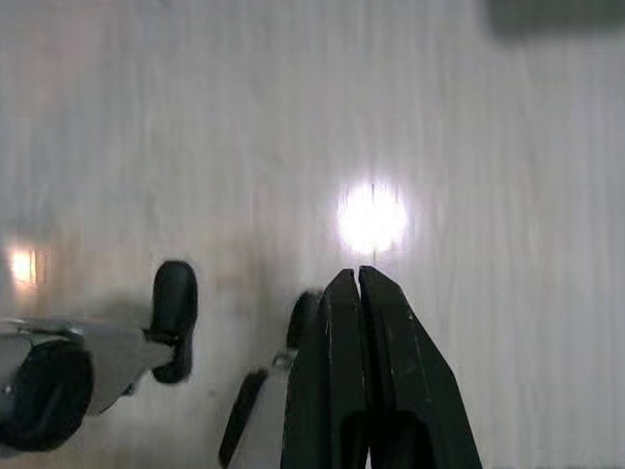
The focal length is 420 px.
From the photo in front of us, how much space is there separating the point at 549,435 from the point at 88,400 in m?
0.605

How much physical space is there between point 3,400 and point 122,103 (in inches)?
20.49

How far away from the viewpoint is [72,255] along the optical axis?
26.05 inches

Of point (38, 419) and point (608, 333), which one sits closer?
point (38, 419)

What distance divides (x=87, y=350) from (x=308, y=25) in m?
0.576

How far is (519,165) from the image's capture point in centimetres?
63.7

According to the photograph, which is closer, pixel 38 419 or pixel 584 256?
pixel 38 419

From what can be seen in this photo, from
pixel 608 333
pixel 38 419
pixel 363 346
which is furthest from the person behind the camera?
pixel 608 333

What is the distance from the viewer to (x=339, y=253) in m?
0.645

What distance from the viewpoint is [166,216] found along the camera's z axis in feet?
2.165

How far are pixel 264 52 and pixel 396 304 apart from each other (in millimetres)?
677

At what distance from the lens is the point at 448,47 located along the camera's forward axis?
0.671m

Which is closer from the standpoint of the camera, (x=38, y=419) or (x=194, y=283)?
(x=38, y=419)

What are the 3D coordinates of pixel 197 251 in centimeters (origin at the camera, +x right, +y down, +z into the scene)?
(-17.8, 2.5, 65.3)

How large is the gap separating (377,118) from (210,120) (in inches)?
10.44

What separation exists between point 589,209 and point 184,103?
651mm

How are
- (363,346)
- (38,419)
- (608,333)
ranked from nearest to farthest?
1. (363,346)
2. (38,419)
3. (608,333)

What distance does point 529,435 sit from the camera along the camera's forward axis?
0.605 metres

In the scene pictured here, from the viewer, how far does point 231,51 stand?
68.1 cm

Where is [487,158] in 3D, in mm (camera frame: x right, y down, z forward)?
(270, -116, 639)

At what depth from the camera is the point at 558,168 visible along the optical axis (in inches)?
24.95

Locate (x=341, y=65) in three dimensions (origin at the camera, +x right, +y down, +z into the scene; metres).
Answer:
(0.048, -0.270, 0.666)

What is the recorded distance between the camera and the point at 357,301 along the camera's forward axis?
8.8 cm
